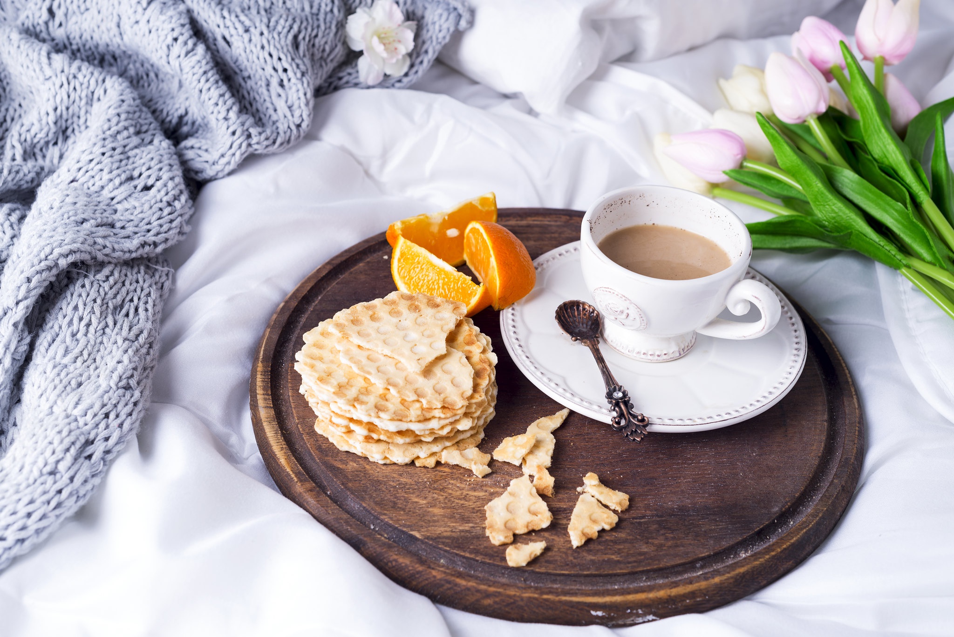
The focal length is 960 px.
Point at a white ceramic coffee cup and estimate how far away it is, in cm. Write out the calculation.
Location: (666, 301)
Endpoints: (584, 222), (765, 333)
Size in pixels = √((765 − 584)² + (333 − 222)²) = 212 px
Actual size ≈ 10.8 cm
Distance from the camera = focal length × actual size ÷ size in pixels = 960 × 10.8 ÷ 212 = 48.9 cm
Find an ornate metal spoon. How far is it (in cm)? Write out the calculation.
Location: (615, 393)
Endpoints: (568, 301), (639, 440)
Size in pixels = √((639 − 568)² + (440 − 301)²) = 156 px
Actual size ≈ 8.3 cm
Distance from the camera = focal length × actual size ÷ size in pixels = 960 × 8.3 ÷ 156 = 51.1 cm
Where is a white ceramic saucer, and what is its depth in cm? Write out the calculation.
Location: (651, 385)
Endpoints: (500, 331), (792, 385)
Size in pixels = √((792 − 500)² + (385 − 331)²) = 297 px
Actual size ≈ 15.5 cm
Distance from the camera = focal length × actual size ÷ size in pixels = 960 × 15.5 ÷ 297 = 50.1 cm
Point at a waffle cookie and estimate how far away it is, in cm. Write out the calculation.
Location: (402, 382)
Endpoints: (301, 350), (493, 413)
Size in pixels = √((493 − 301)² + (413 − 350)²) = 202 px
Actual size ≈ 10.0 cm
Distance from the camera = focal length × actual size ÷ size in pixels = 960 × 10.0 ÷ 202 = 47.5 cm
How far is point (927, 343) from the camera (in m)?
0.539
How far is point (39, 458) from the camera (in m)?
0.441
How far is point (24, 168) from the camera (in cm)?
56.7
